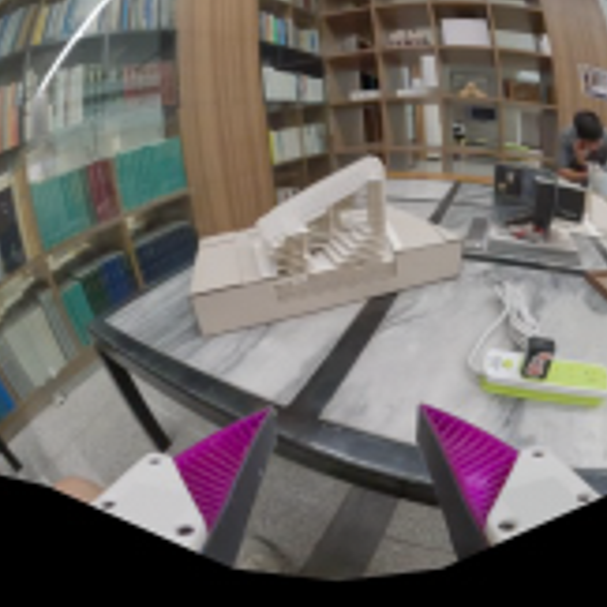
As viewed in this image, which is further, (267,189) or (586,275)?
(267,189)

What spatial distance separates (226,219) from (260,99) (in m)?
0.915

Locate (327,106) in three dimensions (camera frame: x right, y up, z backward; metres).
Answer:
(0.200, 1.939, -2.823)

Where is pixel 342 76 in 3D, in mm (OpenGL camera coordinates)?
(373, 2496, -2974)

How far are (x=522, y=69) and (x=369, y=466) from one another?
384.2 centimetres

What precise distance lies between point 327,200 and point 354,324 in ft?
0.732

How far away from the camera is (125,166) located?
1287 mm

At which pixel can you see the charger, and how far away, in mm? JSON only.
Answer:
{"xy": [530, 365], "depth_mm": 328}

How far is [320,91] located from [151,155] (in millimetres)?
2003

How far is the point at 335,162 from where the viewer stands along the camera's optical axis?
310.5cm

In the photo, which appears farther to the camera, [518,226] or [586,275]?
[518,226]

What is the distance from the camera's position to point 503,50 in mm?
1789

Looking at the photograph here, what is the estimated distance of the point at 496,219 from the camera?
912 millimetres

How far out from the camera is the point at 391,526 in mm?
587

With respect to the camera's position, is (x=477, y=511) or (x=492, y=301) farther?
(x=492, y=301)

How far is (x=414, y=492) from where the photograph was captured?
282 mm

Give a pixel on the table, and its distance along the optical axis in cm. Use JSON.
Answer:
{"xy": [369, 372], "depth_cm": 44.5}

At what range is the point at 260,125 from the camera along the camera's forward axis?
2.050m

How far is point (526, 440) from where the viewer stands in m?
0.288
